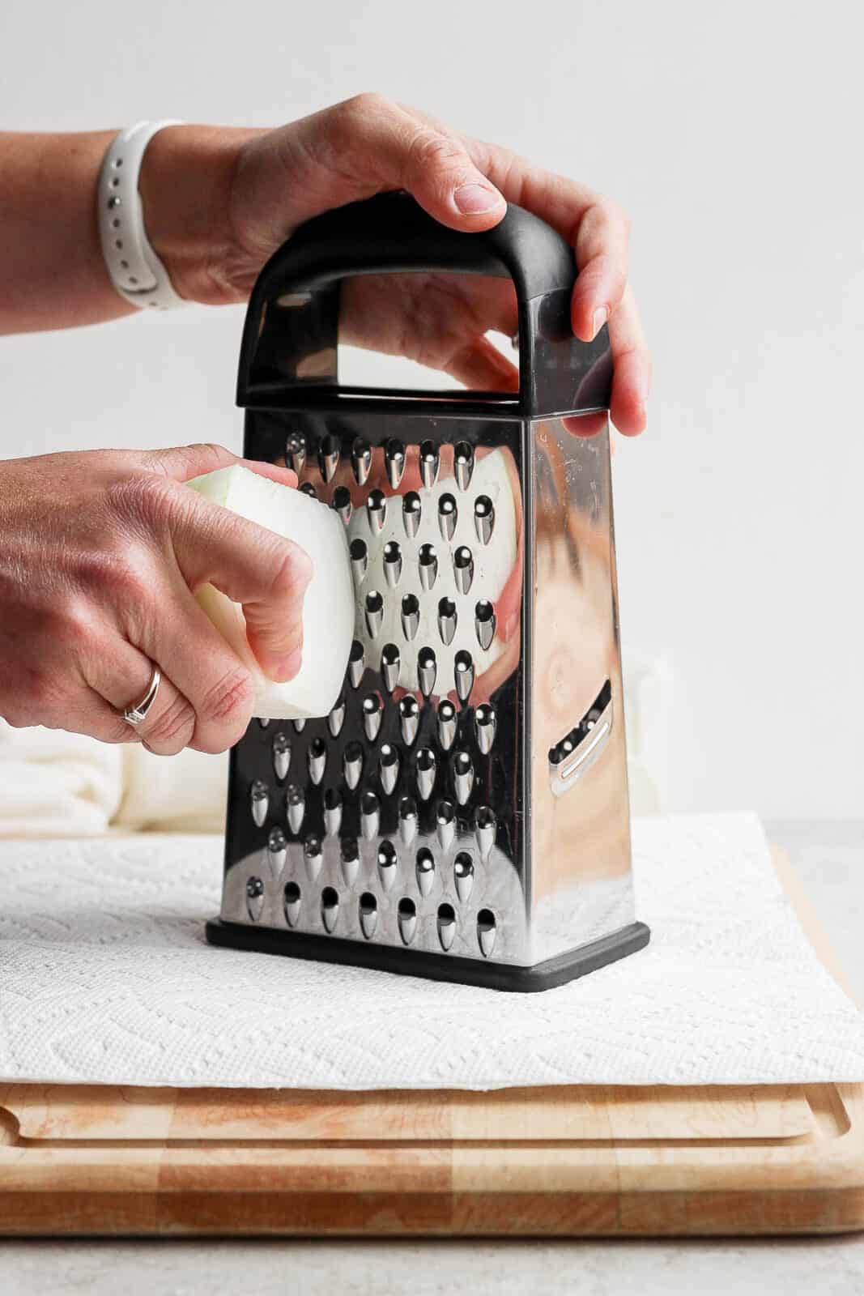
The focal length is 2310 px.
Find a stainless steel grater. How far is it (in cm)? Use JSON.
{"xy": [440, 635], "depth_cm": 69.4}
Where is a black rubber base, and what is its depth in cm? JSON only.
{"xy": [436, 961], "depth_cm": 69.6}
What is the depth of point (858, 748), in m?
1.10
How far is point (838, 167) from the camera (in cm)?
104.6
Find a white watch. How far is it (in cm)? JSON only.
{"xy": [129, 223], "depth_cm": 84.6}
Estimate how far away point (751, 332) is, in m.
1.07
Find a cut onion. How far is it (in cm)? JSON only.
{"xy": [317, 594], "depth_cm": 68.7}
